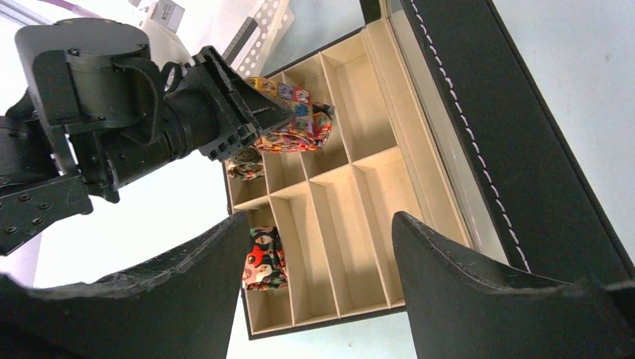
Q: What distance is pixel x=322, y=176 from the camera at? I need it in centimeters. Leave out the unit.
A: 40.4
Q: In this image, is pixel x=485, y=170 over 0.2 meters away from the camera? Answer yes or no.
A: no
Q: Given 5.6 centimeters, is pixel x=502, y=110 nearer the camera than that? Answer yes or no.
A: no
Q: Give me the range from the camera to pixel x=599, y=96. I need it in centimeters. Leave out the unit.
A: 32.8
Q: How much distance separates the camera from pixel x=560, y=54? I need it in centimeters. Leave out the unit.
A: 35.0
